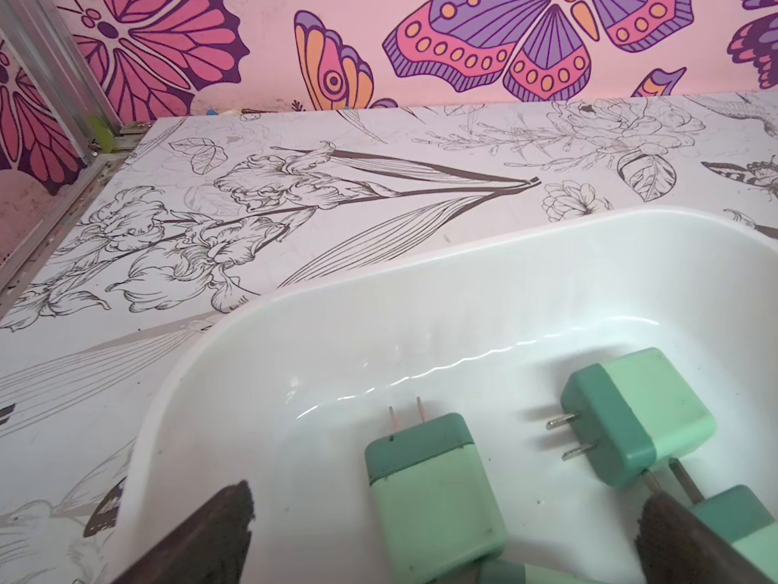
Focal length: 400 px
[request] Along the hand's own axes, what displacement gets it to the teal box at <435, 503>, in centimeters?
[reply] left by 0.4 cm / down by 3.9 cm / forward by 3.0 cm
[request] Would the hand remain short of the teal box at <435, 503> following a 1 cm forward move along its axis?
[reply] yes
